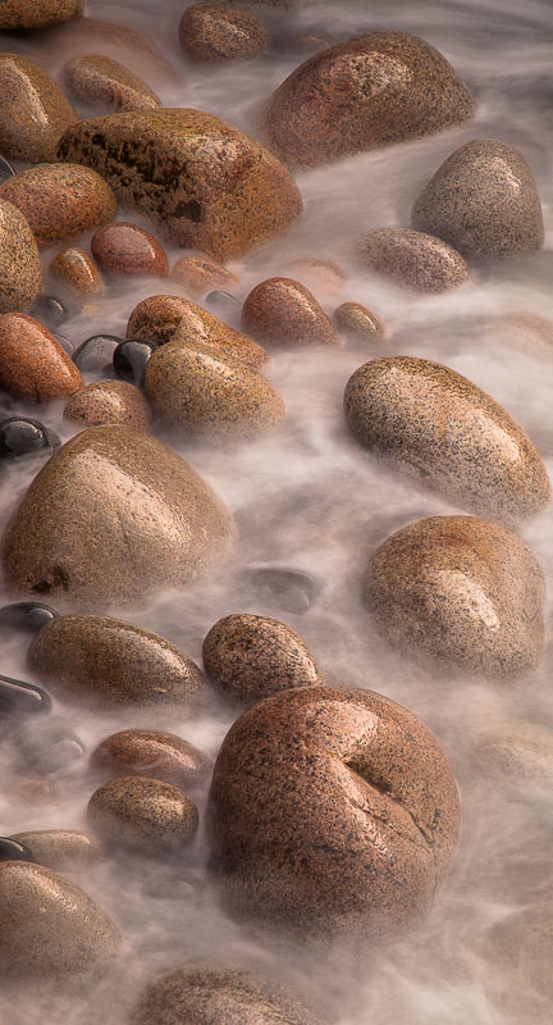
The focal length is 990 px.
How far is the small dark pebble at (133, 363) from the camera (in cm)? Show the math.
Endpoints: (140, 340), (126, 381)
Physical size ≈ 19.5 cm
Size in the image = √((140 - 126)² + (381 - 340)²) = 43 px
Distance from the camera = focal length · physical size / size in the image = 990 · 19.5 / 43 = 449.0 cm
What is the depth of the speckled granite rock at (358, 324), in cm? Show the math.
Endpoints: (333, 313), (384, 332)
Physical size ≈ 28.1 cm
Size in the image = √((384 - 333)² + (332 - 313)²) = 54 px
Distance from the camera = focal length · physical size / size in the image = 990 · 28.1 / 54 = 515.2 cm
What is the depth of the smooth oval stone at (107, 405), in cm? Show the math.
Endpoints: (63, 410), (151, 414)
Physical size ≈ 36.4 cm
Size in the image = √((151 - 63)² + (414 - 410)²) = 88 px
Distance from the camera = focal length · physical size / size in the image = 990 · 36.4 / 88 = 409.5 cm
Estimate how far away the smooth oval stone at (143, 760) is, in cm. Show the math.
Endpoints: (96, 747), (210, 769)
Physical size ≈ 34.0 cm
Size in the image = √((210 - 96)² + (769 - 747)²) = 116 px
Distance from the camera = focal length · physical size / size in the image = 990 · 34.0 / 116 = 290.2 cm
